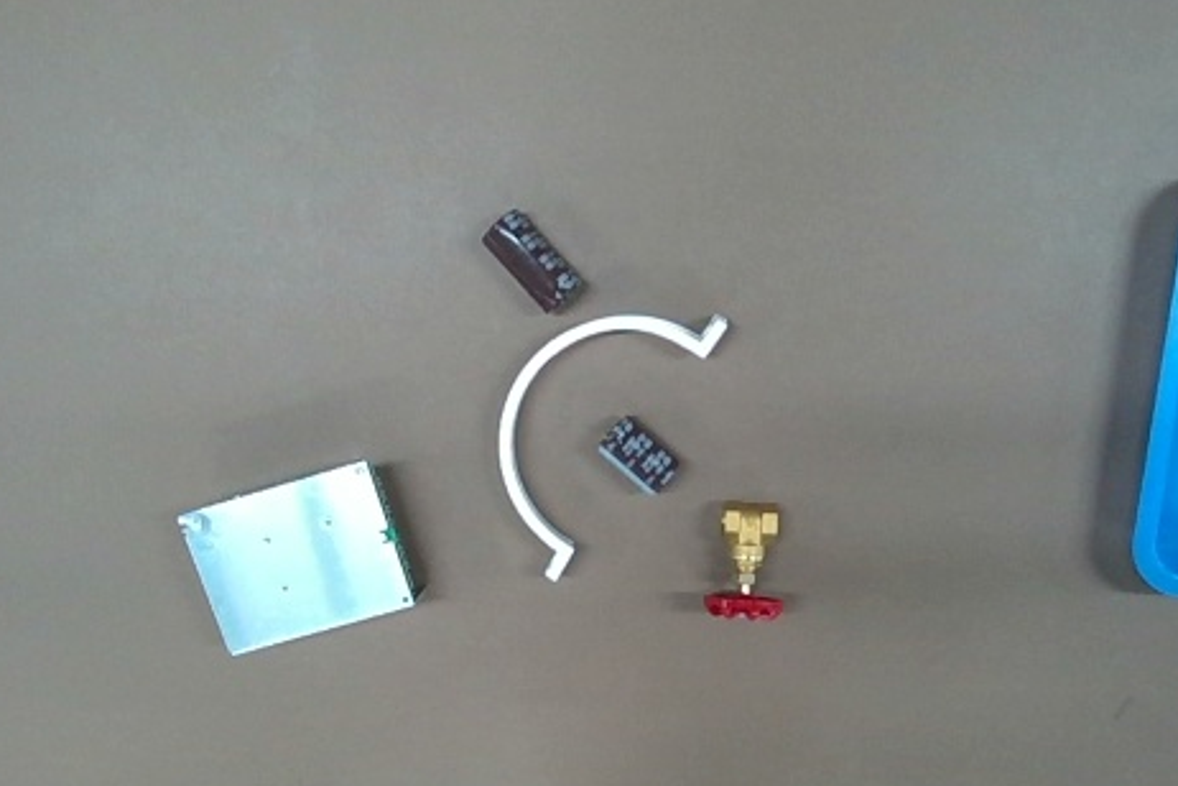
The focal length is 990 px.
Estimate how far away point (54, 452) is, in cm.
66.0
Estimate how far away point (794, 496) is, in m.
0.652
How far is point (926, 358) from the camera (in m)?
0.633
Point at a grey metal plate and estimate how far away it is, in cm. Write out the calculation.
Location: (299, 560)
Edge pixels: (204, 588), (395, 530)
Apparent size = √((395 − 204)² + (588 − 530)²) = 200 px
Physical size ≈ 13.1 cm
Depth = focal length × physical size / apparent size = 990 × 13.1 / 200 = 64.8 cm
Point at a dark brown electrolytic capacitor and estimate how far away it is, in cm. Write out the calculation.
Location: (513, 238)
Edge pixels: (497, 221), (569, 300)
Apparent size = √((569 − 497)² + (300 − 221)²) = 107 px
Physical size ≈ 6.4 cm
Depth = focal length × physical size / apparent size = 990 × 6.4 / 107 = 59.2 cm
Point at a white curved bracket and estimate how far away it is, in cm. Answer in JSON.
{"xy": [633, 322], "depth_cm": 61.8}
